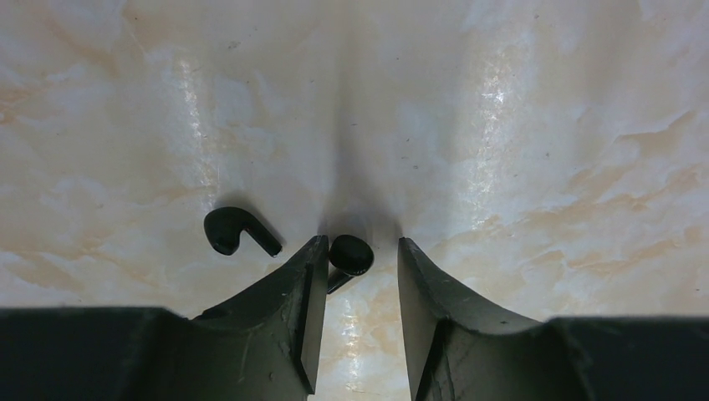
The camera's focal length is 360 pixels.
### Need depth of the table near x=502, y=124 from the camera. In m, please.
Estimated at 0.13 meters.

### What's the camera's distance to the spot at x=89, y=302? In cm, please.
16 centimeters.

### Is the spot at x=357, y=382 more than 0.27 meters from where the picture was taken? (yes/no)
no

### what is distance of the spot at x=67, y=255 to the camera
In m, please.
Its depth is about 0.15 meters.

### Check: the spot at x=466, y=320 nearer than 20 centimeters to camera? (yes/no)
yes

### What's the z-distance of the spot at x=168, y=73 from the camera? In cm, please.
Approximately 12 centimeters.

